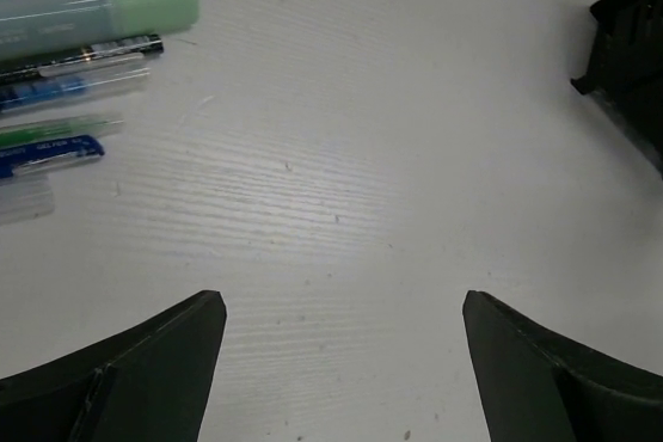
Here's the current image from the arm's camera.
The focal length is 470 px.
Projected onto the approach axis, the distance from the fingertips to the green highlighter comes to 10 cm.
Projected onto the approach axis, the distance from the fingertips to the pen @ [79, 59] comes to 12 cm.
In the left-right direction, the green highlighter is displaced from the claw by 11 cm left.
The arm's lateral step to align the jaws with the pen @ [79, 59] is 12 cm left.
